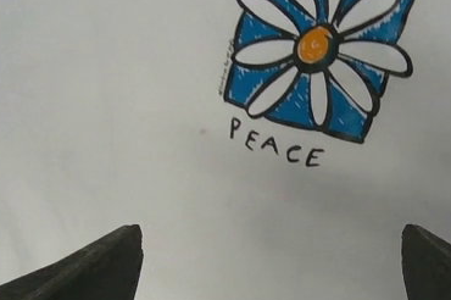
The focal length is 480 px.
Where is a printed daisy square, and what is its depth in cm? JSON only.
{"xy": [316, 57], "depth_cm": 21.0}
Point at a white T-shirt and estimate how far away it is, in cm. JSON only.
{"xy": [272, 73], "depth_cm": 21.9}
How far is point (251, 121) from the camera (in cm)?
22.6
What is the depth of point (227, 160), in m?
0.23
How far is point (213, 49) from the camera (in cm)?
23.0
